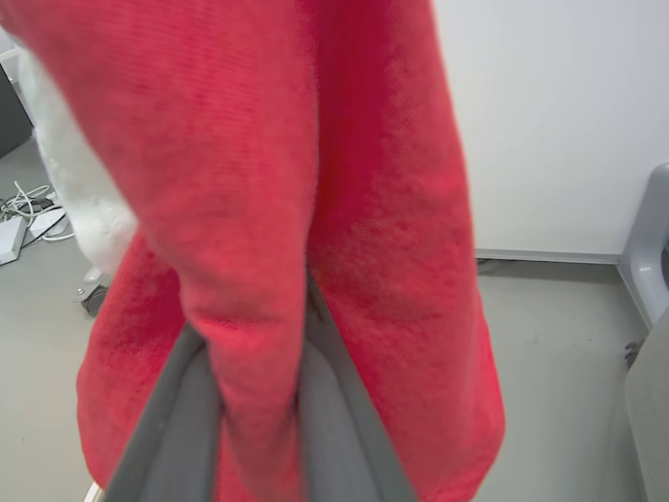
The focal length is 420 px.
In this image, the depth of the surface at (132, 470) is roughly 5.1 centimetres.
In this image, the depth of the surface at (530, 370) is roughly 65.4 centimetres.
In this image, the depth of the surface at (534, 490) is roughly 53.0 centimetres.
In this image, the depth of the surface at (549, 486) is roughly 53.2 centimetres.
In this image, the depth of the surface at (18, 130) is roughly 171.5 centimetres.
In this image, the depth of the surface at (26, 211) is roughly 113.5 centimetres.
